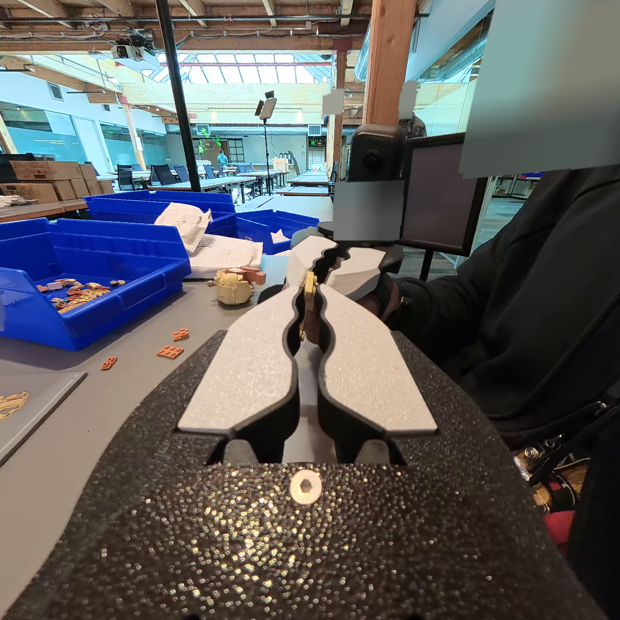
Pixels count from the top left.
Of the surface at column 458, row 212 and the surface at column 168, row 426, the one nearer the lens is the surface at column 168, row 426.
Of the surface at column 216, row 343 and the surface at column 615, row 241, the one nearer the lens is the surface at column 216, row 343.
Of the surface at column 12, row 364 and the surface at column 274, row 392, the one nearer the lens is the surface at column 274, row 392.
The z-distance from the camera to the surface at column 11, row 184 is 187.4 centimetres.
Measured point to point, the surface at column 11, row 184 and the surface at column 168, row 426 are 293.6 centimetres apart.
